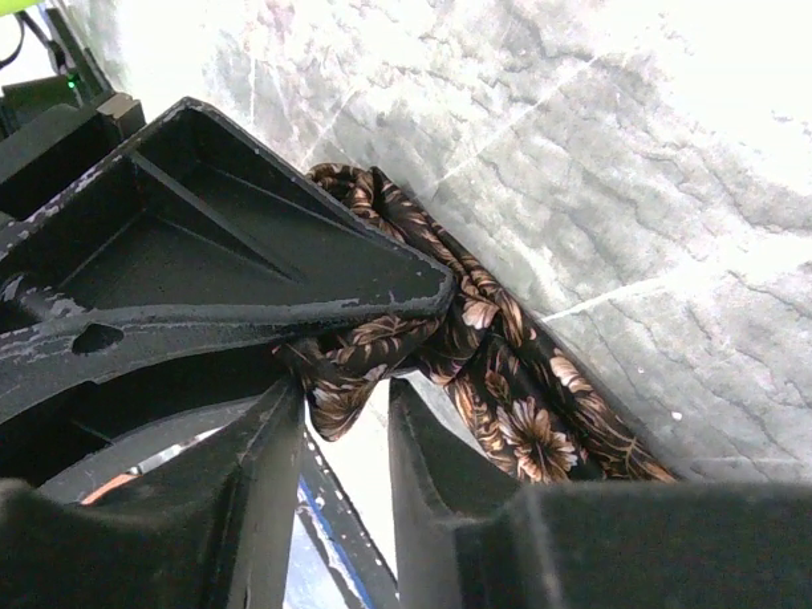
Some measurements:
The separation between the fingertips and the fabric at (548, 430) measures 5 centimeters.
